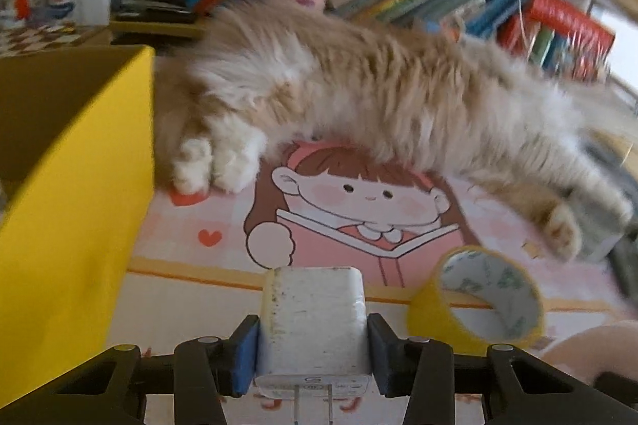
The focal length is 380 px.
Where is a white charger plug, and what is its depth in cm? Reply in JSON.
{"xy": [313, 349], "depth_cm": 12.1}
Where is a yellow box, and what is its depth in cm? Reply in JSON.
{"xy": [22, 298], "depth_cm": 9.3}
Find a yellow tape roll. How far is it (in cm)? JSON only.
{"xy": [484, 273], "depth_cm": 25.4}
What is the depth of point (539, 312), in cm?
21.4
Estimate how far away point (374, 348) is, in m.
0.116
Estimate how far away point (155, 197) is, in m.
0.268
